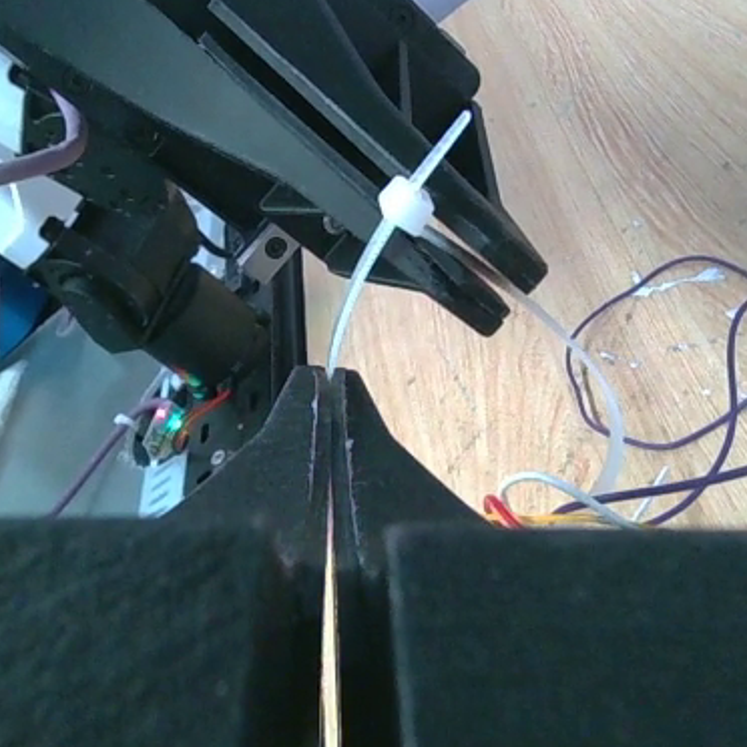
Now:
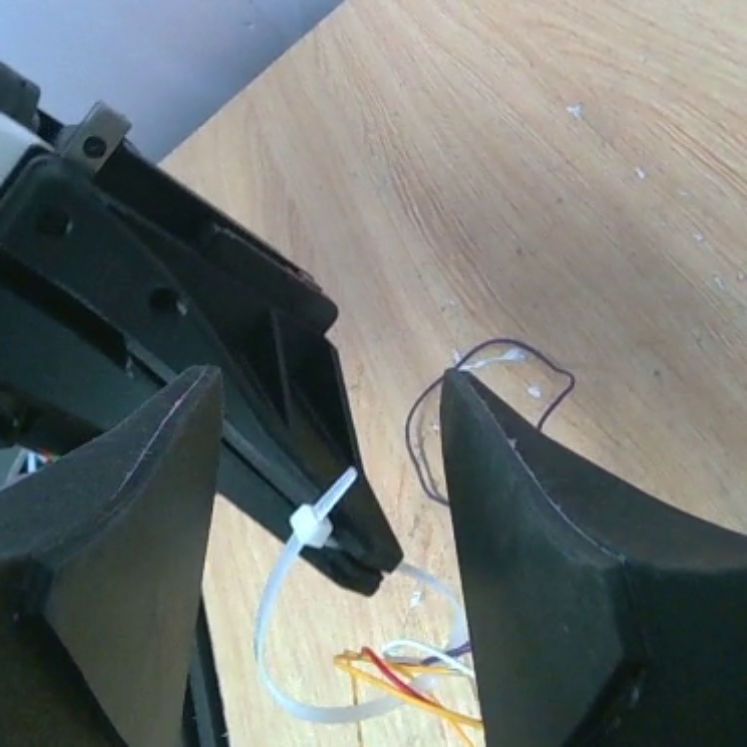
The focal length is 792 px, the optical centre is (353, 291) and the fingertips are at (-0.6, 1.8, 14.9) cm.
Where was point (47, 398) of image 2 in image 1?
[110, 80]
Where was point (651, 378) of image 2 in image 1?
out of view
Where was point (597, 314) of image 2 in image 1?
out of view
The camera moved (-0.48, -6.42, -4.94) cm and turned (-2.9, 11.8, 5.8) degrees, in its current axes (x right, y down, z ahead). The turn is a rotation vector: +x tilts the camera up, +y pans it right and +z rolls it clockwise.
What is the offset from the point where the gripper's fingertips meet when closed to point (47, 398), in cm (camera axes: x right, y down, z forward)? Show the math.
Same point in image 1: (110, 80)
Lens distortion: small
With the camera's turn undone = (110, 80) rotated by (2.9, -11.8, -5.8) degrees = (-114, 51)
Parallax in y = 51 − 398 = -347 px
Pixels from centre = 51 − 291 = -240 px
Depth = (focal length × move down − pixels from centre × move ahead) ÷ parallax = (792 × (-6.42) − (-240) × (-4.94)) ÷ (-347) = (-5084.64 − 1185.6) ÷ (-347) = -6270.24 ÷ (-347) = 18.1 cm
Right of the camera = (x − centre x) × depth ÷ focal length = (47 − 353) × 18.1 ÷ 792 = -7.0 cm
Down from the camera = (y − centre y) × depth ÷ focal length = (398 − 291) × 18.1 ÷ 792 = 2.4 cm
From the fingertips = (right, down, depth) − fingertips = (-7.0, 2.4, 18.1) − (-0.6, 1.8, 14.9) = (-6.4, 0.6, 3.2) cm
Between the fingers? no
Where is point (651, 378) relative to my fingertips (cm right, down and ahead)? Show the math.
Same point in image 1: out of view, so can't triangulate
Depth ≈ 33.6 cm
Right of the camera = (x − centre x) × depth ÷ focal length = (651 − 353) × 33.6 ÷ 792 = 12.6 cm
Down from the camera = (y − centre y) × depth ÷ focal length = (378 − 291) × 33.6 ÷ 792 = 3.7 cm
From the fingertips = (right, down, depth) − fingertips = (12.6, 3.7, 33.6) − (-0.6, 1.8, 14.9) = (13.2, 1.9, 18.7) cm
Between the fingers? no
